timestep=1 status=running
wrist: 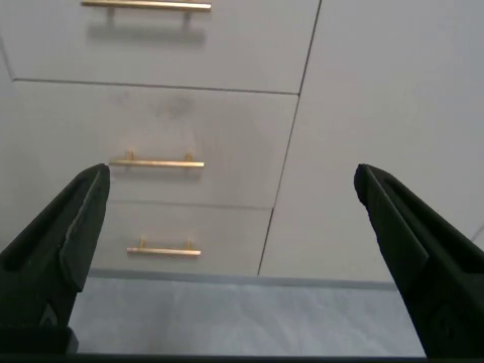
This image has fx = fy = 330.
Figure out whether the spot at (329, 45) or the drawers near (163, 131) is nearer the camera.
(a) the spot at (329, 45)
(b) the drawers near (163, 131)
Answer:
(a)
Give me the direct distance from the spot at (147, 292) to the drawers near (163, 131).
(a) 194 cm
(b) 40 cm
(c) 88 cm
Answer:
(b)
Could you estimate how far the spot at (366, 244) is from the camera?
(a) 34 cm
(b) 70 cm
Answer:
(b)
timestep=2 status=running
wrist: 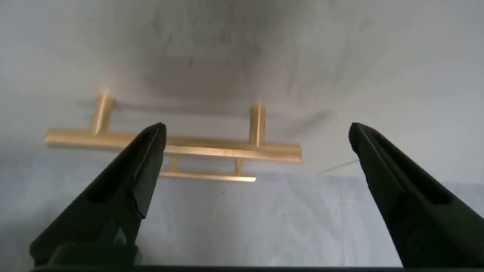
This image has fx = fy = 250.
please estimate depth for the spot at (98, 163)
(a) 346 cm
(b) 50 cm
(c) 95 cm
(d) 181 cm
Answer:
(b)
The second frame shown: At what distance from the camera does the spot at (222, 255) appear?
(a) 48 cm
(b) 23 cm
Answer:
(a)
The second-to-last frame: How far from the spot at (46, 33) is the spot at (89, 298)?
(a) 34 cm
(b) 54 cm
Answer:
(b)
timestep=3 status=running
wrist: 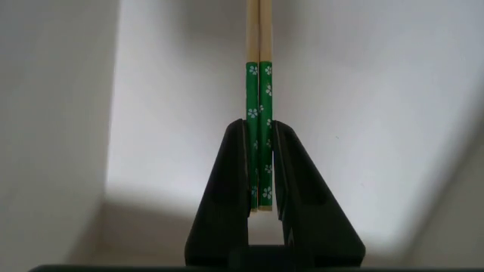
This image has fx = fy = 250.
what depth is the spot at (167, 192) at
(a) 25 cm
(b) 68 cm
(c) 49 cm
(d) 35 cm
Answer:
(a)
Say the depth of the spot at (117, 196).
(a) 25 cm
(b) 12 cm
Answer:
(a)
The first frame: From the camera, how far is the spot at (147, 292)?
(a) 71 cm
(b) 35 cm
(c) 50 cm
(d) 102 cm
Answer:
(a)
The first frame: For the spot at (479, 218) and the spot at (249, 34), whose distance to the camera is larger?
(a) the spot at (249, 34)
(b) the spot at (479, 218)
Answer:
(b)
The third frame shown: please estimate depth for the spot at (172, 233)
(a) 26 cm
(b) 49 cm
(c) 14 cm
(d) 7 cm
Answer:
(a)
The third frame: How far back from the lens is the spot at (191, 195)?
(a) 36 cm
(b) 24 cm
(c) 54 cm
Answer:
(b)
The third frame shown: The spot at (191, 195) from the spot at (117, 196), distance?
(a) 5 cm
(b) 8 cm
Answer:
(b)
